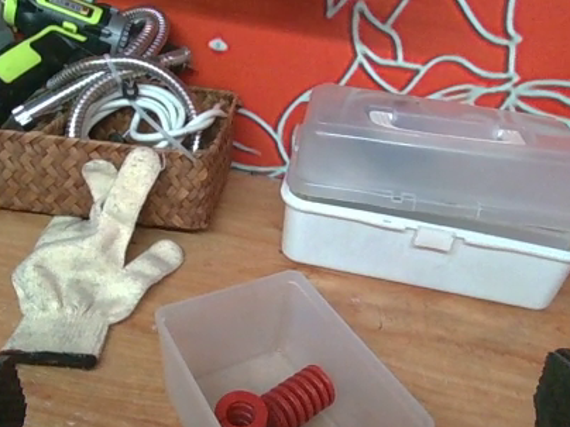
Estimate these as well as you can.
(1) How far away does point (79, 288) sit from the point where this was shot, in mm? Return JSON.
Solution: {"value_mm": 432}
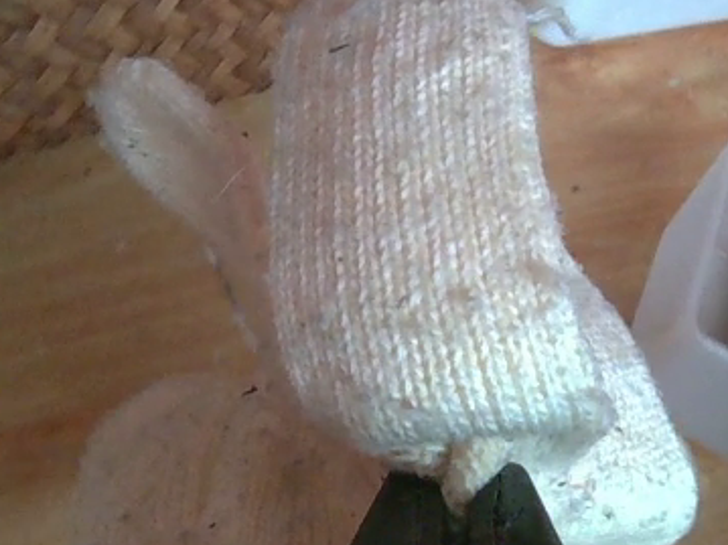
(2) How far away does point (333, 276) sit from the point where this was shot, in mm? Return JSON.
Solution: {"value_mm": 94}
